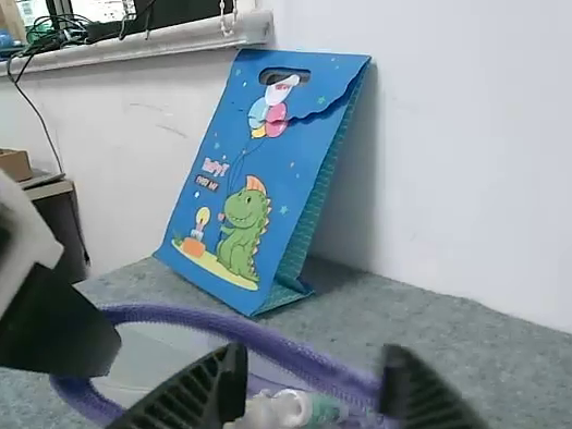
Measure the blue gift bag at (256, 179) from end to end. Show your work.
Physical size ≈ 26.9 cm
Edges: (224, 302), (290, 51)
Apparent size = √((290 − 224)² + (302 − 51)²) = 260 px
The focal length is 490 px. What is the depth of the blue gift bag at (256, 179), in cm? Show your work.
Depth = focal length × physical size ÷ apparent size = 490 × 26.9 ÷ 260 = 50.7 cm
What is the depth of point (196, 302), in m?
0.501
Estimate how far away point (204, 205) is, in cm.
54.1
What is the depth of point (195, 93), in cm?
67.8
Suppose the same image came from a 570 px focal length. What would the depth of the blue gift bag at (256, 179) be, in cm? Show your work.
Depth = focal length × physical size ÷ apparent size = 570 × 26.9 ÷ 260 = 59.0 cm
